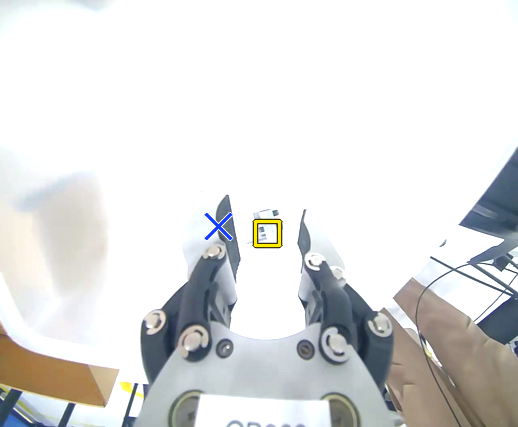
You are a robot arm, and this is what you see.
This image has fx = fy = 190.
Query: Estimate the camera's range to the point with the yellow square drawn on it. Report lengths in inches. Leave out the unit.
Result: 6.6
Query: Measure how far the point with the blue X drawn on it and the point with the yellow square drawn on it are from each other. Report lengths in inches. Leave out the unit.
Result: 2.8
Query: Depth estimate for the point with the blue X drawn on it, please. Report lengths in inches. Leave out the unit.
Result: 4.0
